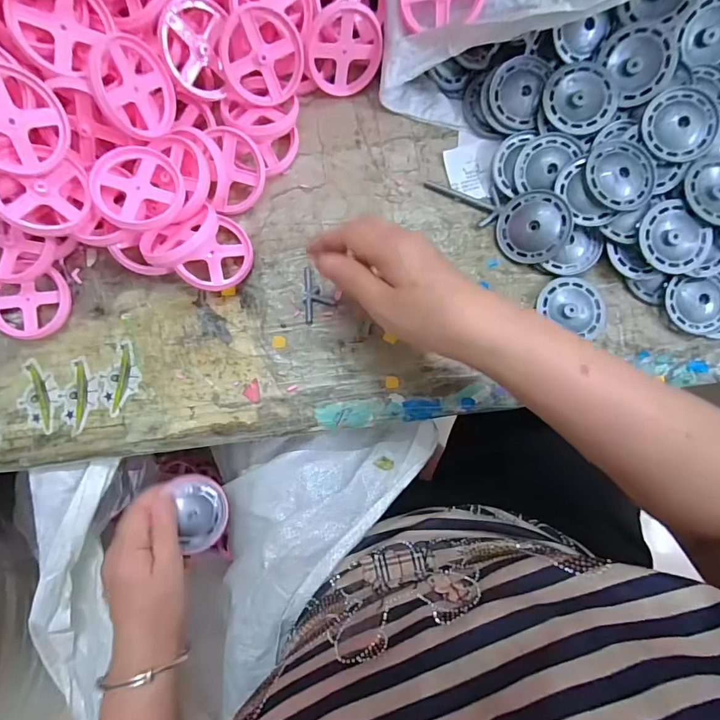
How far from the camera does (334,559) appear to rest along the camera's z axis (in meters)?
0.328

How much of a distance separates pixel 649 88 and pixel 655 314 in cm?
18.4

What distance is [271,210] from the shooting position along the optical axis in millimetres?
388

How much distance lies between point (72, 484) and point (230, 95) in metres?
0.360

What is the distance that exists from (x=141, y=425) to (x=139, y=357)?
5.7 cm

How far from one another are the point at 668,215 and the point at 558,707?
14.18 inches

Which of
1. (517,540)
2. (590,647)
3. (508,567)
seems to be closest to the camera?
(590,647)

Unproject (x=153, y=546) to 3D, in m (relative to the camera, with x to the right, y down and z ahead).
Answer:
(-0.162, 0.146, 0.325)

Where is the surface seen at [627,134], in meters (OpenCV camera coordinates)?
(0.217, -0.183, 0.375)

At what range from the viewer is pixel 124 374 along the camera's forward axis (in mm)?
359

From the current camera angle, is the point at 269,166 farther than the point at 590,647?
Yes

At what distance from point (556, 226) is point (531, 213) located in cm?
2.3

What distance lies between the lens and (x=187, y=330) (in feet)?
1.204

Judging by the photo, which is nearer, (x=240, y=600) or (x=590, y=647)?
(x=590, y=647)

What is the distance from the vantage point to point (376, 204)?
392 millimetres

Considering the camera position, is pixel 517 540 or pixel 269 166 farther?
pixel 269 166

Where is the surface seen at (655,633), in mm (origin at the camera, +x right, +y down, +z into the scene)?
(130, 122, 191)

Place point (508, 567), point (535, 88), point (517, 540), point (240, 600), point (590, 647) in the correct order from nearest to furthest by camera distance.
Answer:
point (590, 647) < point (508, 567) < point (517, 540) < point (240, 600) < point (535, 88)

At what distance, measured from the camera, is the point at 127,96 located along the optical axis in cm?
32.7

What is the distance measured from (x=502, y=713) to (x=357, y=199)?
0.367 m

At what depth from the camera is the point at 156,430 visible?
350 mm

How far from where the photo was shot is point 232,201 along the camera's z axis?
1.259 ft

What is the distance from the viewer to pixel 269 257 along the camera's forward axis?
37.9 centimetres
